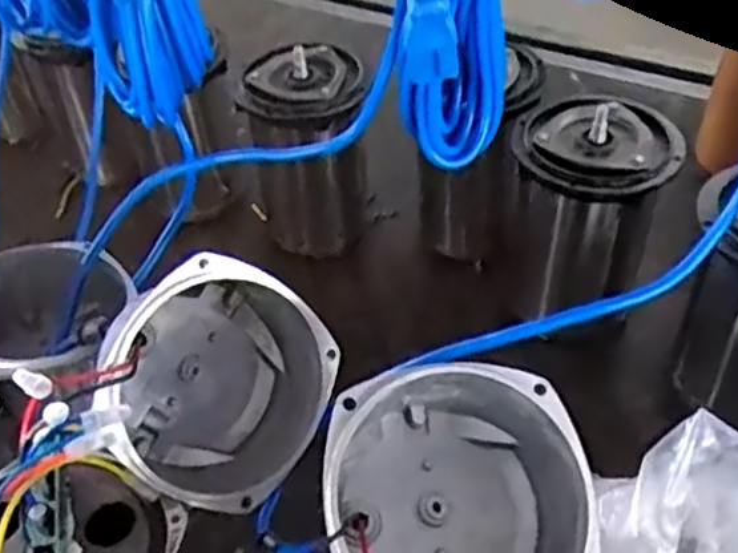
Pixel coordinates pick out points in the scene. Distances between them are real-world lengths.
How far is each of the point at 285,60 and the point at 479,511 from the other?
56.3 centimetres

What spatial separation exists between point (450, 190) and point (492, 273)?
3.86 inches

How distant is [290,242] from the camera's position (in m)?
0.91

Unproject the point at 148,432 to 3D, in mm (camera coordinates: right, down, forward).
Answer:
(-139, 98, 521)

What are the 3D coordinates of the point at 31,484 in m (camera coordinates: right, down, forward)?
(-0.168, 0.104, 0.411)

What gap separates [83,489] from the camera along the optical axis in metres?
0.47

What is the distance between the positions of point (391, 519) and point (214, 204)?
2.014 ft

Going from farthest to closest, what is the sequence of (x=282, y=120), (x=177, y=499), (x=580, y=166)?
(x=282, y=120) > (x=580, y=166) > (x=177, y=499)

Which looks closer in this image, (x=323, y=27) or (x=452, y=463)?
(x=452, y=463)

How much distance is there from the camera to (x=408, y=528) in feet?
1.49

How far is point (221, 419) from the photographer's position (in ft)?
1.81

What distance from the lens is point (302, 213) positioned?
898mm

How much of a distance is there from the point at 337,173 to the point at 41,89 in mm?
409

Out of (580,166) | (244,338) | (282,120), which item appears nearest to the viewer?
(244,338)

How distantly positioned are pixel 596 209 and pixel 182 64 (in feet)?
1.24

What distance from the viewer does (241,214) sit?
99.9cm

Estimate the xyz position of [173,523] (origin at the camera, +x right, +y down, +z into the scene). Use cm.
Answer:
(-10.6, 13.4, 45.0)

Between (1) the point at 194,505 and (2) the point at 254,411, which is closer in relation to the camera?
(1) the point at 194,505

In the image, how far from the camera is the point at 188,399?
53.5 cm

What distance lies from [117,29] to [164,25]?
36 mm

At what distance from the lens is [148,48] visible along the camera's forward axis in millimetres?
612

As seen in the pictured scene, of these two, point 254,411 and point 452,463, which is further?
point 254,411

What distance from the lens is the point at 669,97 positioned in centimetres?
109.3
